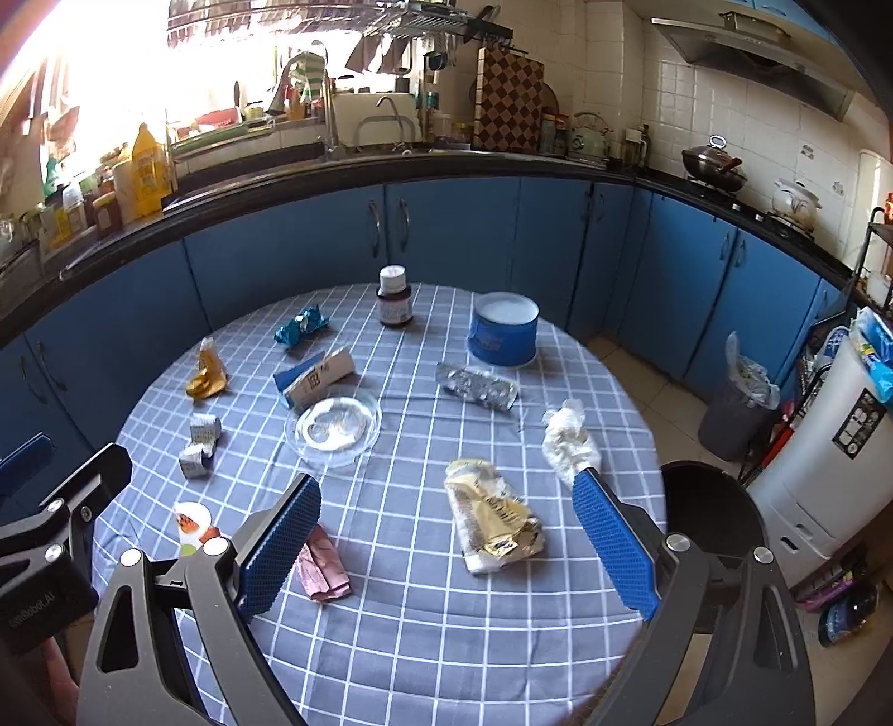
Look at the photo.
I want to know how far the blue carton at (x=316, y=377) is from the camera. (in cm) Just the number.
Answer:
32.4
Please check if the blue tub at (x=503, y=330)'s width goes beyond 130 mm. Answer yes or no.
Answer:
no
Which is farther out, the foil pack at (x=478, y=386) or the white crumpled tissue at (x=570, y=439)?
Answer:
foil pack
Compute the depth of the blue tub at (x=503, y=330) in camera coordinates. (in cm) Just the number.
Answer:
34.6
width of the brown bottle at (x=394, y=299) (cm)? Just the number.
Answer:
4.3
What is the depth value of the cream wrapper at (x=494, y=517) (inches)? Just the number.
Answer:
8.3
